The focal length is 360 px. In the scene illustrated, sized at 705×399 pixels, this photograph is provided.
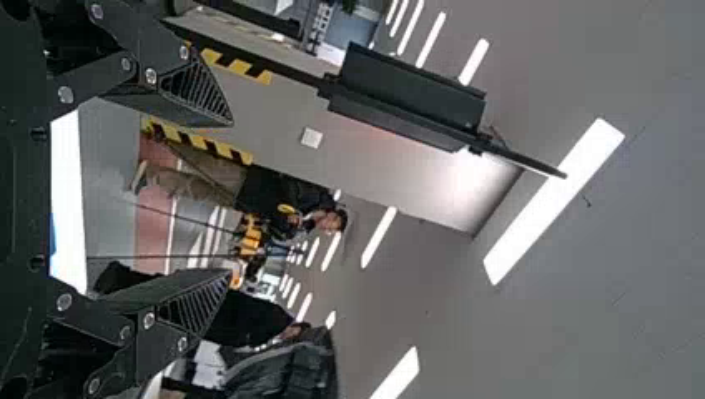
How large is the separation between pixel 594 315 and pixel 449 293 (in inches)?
54.86

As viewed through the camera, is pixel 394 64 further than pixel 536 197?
No

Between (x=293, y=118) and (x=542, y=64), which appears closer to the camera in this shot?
(x=293, y=118)

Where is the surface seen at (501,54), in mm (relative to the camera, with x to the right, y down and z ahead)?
(1513, -1472, 3645)

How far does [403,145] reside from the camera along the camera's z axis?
2.572 metres

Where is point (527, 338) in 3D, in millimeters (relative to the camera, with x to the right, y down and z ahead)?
(1027, 824, 2095)

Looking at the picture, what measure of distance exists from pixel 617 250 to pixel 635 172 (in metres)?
0.404

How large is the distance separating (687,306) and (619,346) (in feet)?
1.077

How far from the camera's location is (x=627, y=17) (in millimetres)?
2180

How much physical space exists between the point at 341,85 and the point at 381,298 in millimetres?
3283

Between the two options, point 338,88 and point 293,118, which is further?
point 293,118

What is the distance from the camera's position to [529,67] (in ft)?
10.026

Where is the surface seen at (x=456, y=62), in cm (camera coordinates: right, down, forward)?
(137.6, -180.9, 476.4)

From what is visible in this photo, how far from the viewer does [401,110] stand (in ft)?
5.447

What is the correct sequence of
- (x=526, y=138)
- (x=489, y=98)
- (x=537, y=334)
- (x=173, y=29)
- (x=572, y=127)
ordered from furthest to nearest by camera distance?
(x=489, y=98) → (x=526, y=138) → (x=572, y=127) → (x=537, y=334) → (x=173, y=29)

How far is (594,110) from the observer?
2.180m

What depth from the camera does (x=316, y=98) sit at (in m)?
2.391

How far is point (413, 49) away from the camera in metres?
7.044

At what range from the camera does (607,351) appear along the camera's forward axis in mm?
1621

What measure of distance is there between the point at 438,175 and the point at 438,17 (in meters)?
4.665

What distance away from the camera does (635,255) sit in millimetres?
1640

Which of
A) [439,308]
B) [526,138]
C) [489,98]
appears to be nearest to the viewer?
[526,138]

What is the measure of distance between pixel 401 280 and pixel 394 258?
39.1 centimetres
